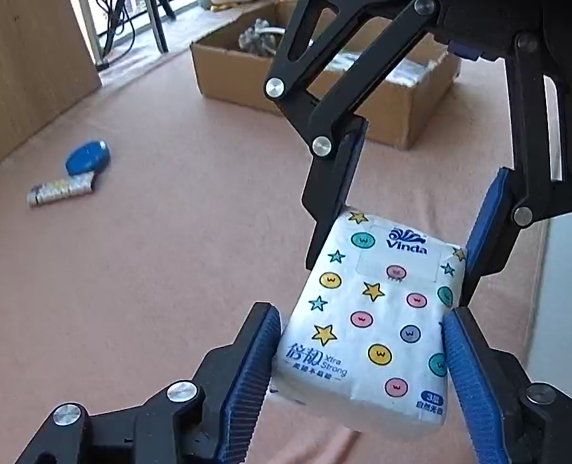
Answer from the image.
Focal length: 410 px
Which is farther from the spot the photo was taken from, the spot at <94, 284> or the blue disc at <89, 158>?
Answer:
blue disc
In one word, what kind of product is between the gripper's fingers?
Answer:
Tissues
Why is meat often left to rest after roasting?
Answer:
So it keeps its juices.
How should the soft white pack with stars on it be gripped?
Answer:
Gently, without crushing it.
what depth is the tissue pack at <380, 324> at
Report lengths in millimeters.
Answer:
118
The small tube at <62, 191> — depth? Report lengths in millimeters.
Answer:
342
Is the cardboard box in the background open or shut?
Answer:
The cardboard box is open at the top.
